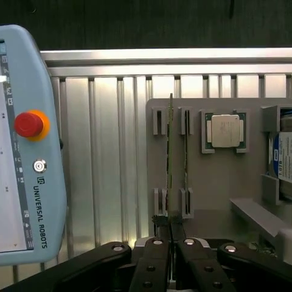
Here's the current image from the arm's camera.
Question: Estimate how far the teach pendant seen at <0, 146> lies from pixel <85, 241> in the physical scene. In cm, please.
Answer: It's about 17.0cm.

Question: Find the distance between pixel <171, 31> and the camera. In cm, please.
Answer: Maybe 116.5cm.

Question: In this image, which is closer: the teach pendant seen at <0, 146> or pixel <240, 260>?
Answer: Pixel <240, 260> is in front.

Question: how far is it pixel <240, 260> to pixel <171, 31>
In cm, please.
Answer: About 123.6cm apart.

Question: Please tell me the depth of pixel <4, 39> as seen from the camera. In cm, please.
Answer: That's 29.4cm.

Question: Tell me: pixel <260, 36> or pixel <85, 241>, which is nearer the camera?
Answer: Pixel <85, 241> sits closer.

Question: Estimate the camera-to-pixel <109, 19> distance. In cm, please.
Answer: Roughly 116.9cm from the viewpoint.

